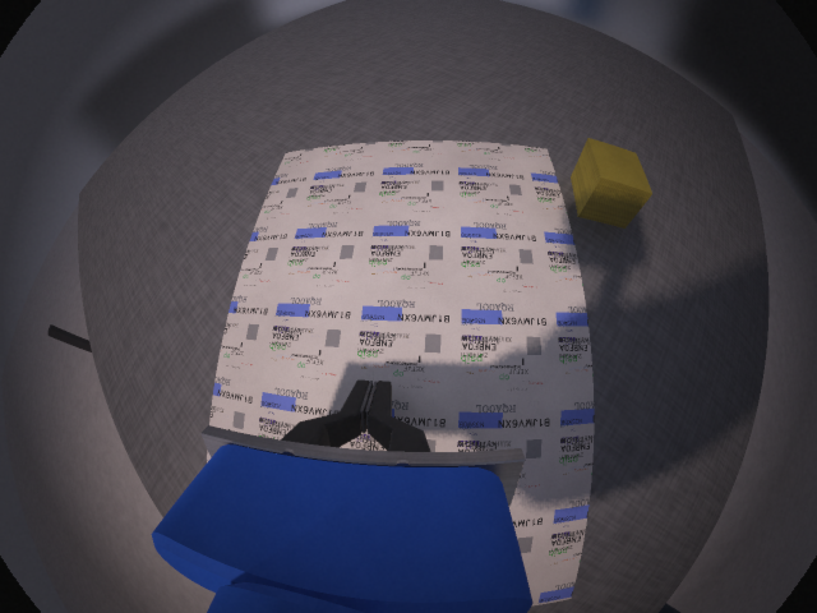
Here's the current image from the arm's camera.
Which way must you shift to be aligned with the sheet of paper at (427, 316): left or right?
Confirmed: right.

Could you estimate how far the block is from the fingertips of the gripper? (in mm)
170 millimeters, roughly.

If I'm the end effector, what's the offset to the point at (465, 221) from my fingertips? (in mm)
47 millimeters right, 79 millimeters up and 58 millimeters forward, gripper frame.

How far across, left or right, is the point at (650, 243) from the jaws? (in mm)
182 millimeters right to line up with the point at (650, 243).

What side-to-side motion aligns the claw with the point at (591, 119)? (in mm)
184 millimeters right or so.

